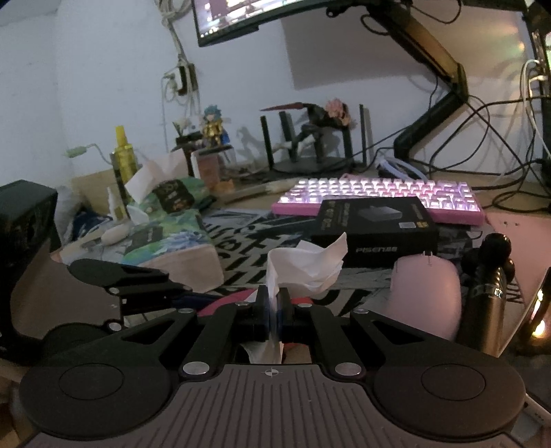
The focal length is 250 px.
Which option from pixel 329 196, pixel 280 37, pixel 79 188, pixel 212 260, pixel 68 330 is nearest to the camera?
pixel 68 330

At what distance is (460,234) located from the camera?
0.844 ft

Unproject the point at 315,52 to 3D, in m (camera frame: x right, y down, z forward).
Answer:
(0.113, -0.476, 0.556)

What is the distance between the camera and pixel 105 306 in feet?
0.389

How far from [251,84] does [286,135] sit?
205 millimetres

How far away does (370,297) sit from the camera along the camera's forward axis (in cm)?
20.4

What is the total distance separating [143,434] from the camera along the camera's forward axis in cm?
3.1

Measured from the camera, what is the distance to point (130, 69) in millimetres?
887

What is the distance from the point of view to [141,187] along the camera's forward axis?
40.6cm

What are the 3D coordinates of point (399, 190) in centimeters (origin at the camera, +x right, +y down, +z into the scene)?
(19.4, -6.3, 35.7)

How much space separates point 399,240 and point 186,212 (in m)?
0.263

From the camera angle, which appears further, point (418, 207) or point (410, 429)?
point (418, 207)

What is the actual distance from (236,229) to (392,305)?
0.274 meters

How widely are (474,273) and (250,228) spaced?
11.91 inches

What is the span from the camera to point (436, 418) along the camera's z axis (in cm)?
3.3

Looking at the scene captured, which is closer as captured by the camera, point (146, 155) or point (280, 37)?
point (280, 37)

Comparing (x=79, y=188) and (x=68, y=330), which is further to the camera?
(x=79, y=188)

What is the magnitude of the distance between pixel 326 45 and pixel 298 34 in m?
0.092

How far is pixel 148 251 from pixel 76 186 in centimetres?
208.4

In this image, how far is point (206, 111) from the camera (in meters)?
0.514

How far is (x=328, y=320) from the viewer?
8.0 centimetres

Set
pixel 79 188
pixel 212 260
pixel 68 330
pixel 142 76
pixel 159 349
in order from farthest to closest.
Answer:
pixel 79 188
pixel 142 76
pixel 212 260
pixel 68 330
pixel 159 349

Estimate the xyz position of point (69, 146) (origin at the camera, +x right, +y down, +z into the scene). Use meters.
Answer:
(-1.672, -0.694, 1.526)
